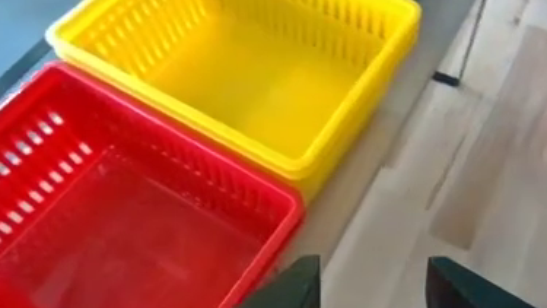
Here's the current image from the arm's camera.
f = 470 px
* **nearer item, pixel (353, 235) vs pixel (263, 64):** pixel (263, 64)
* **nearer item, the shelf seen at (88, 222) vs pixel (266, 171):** pixel (266, 171)
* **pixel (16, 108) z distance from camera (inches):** 10.0
